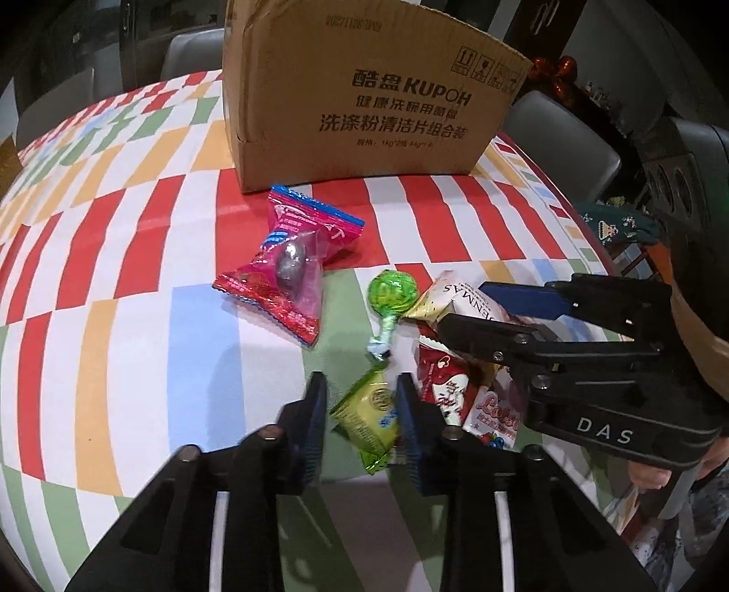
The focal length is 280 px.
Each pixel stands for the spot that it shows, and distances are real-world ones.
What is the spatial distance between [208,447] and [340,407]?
64 millimetres

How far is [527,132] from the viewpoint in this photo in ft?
1.90

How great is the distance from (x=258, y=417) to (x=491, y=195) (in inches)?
11.24

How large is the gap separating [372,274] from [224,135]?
21.5 centimetres

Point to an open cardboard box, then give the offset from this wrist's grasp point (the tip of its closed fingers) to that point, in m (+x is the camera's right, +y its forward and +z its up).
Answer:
(364,100), offset (0.002, 0.012, 0.169)

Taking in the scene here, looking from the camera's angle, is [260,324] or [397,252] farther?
[397,252]

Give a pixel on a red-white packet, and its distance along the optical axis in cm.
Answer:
(442,378), 11.8 cm

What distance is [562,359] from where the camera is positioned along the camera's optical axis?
7.9 cm

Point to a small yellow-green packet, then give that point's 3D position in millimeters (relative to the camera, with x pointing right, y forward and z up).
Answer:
[369, 417], at (3, 106, -42)

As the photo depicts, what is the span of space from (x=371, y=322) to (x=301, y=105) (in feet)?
0.45

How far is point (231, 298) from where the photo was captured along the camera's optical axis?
0.14m

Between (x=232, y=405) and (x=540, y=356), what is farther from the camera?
(x=232, y=405)

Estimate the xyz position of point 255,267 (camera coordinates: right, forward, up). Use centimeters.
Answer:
(-4.8, 12.1, 2.0)

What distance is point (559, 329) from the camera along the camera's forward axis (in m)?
0.18

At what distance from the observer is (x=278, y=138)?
5.76 inches

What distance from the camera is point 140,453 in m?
0.09

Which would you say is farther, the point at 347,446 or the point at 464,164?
the point at 464,164

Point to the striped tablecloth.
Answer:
[114, 318]

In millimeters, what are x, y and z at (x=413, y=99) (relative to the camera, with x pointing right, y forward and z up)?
(36, 153, 147)

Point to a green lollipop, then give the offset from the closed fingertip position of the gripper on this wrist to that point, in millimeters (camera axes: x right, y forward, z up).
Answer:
(391, 291), offset (15, 7, 44)

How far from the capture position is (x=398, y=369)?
13.9 cm

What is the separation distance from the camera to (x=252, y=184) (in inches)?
6.69

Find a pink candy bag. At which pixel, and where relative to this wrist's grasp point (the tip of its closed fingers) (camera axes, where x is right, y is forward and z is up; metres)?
(291,264), offset (-0.033, -0.001, 0.057)
